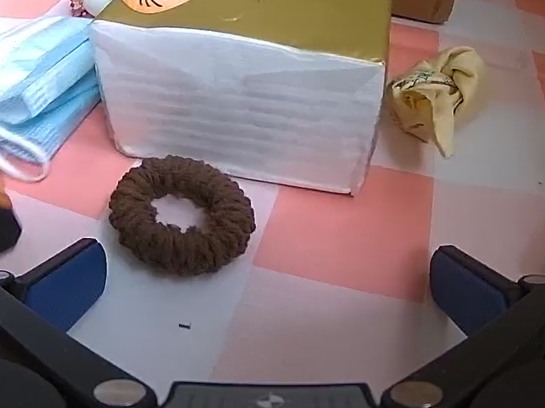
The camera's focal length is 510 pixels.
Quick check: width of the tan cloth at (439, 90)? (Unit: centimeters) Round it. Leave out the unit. 3
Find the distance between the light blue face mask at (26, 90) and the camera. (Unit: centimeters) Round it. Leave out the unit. 17
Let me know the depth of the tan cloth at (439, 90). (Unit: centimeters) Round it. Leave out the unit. 19
